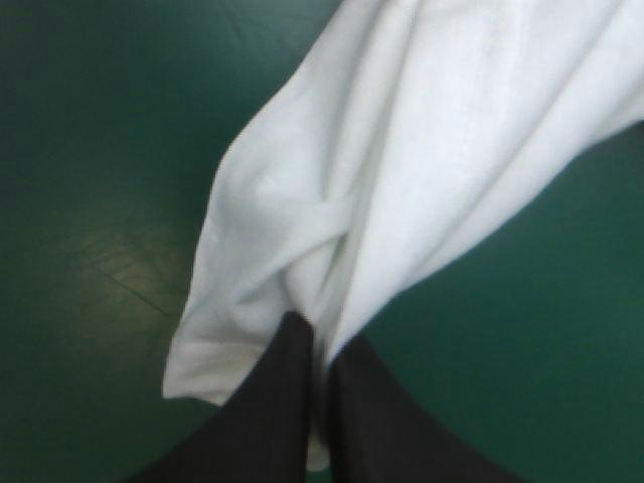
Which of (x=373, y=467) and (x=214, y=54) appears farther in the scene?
(x=214, y=54)

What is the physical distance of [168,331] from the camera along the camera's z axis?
19.0 centimetres

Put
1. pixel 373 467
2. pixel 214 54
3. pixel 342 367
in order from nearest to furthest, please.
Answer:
pixel 373 467 < pixel 342 367 < pixel 214 54

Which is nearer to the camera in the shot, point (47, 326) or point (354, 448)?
point (354, 448)

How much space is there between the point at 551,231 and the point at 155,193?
143 millimetres

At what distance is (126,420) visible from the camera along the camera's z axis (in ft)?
0.656

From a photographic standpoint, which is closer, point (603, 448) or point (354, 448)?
point (354, 448)

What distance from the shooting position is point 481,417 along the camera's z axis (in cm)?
19.8

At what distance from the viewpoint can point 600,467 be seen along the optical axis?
20.5 centimetres

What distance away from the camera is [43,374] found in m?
0.194

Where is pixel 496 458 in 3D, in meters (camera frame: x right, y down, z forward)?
(0.072, 0.098, 0.203)

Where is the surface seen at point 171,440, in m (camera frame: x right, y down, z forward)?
(-0.058, 0.090, 0.201)

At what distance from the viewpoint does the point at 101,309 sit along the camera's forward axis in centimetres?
18.8

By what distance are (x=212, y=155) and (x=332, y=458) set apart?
10.8 centimetres

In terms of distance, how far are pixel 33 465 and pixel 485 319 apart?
0.190 m

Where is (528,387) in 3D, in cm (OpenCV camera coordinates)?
(8.2, 6.7, 19.6)

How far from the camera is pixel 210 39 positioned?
0.164 metres

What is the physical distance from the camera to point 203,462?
6.2 centimetres

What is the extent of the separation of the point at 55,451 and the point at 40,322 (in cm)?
5.7

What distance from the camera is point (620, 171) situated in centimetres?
17.6

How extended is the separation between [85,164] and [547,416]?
198 millimetres

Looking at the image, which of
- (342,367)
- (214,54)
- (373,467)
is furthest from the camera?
(214,54)
